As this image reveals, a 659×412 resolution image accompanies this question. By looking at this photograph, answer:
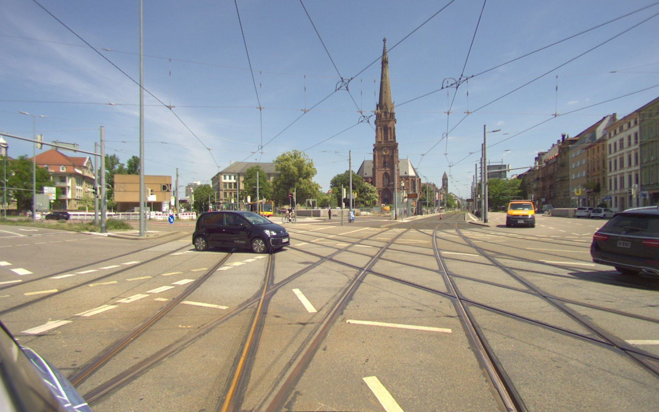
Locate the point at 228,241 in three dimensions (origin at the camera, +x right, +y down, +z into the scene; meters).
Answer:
(-3.37, 1.24, 12.07)

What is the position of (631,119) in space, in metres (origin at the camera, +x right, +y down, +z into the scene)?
(52.29, -14.11, 58.25)

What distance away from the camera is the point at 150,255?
10922mm

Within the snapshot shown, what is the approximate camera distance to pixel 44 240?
18.9 meters

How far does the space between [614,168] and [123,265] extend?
83322mm

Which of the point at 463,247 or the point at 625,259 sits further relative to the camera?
the point at 463,247

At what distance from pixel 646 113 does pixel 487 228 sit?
52.1 m

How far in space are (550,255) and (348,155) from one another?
28.9 m

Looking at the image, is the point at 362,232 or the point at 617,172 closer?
the point at 362,232

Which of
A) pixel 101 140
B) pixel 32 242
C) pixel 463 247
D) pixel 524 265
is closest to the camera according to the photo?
pixel 524 265

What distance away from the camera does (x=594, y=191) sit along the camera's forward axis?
72764 millimetres

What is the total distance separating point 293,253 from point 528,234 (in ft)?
45.0

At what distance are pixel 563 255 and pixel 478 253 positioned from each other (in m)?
2.28

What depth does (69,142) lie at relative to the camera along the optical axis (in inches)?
884

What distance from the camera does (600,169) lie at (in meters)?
71.4

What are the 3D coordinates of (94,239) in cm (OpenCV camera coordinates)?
(-1235, 180, 1838)

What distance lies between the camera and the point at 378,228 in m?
24.9

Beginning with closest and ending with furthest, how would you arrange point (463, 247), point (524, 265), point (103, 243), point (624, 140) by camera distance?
point (524, 265) < point (463, 247) < point (103, 243) < point (624, 140)

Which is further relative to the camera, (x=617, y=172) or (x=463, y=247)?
(x=617, y=172)

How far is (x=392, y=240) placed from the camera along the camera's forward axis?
15.2 meters

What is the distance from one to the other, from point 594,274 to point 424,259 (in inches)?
145

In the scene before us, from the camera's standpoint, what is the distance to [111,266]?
883cm

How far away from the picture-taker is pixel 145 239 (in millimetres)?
17253
